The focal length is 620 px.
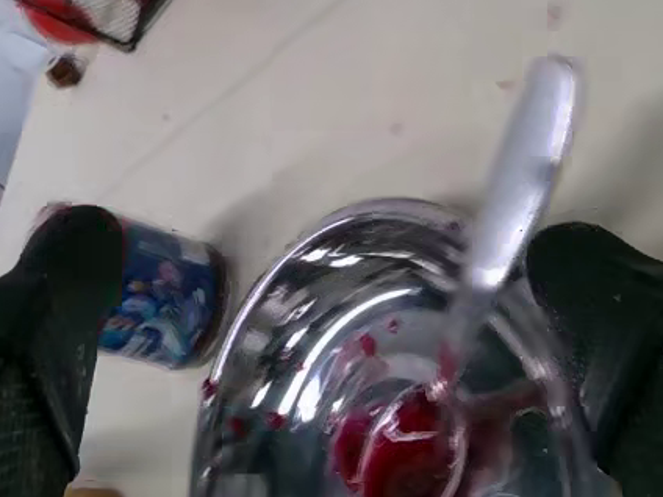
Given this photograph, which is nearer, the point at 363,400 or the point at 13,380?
the point at 13,380

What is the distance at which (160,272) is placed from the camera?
0.829 ft

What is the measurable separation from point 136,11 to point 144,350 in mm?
374

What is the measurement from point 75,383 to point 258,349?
0.14 metres

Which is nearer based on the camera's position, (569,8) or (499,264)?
(499,264)

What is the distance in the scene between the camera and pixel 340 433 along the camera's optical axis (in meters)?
0.20

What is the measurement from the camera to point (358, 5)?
26.5 centimetres

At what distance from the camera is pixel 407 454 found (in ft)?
0.55

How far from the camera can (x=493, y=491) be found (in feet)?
0.51

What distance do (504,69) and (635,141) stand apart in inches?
2.09

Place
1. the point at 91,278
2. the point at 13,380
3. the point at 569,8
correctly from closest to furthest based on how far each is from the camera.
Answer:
the point at 13,380, the point at 91,278, the point at 569,8

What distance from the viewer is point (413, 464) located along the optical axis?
0.17m

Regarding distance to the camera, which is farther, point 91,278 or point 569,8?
point 569,8

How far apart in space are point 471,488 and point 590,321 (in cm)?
8.8

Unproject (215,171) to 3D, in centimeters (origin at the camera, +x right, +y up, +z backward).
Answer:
(-6.3, 4.2, -32.6)

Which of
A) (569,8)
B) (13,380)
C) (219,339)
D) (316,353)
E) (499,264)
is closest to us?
(13,380)

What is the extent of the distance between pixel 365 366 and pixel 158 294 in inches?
3.94

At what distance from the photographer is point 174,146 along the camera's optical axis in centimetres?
38.4

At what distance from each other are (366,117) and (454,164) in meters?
0.06

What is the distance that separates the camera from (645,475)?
79 mm

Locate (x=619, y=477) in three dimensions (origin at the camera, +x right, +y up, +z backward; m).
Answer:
(0.036, -0.029, -0.084)

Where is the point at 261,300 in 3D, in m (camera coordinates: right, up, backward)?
(-0.024, -0.018, -0.214)

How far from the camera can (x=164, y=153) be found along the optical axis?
1.289 ft
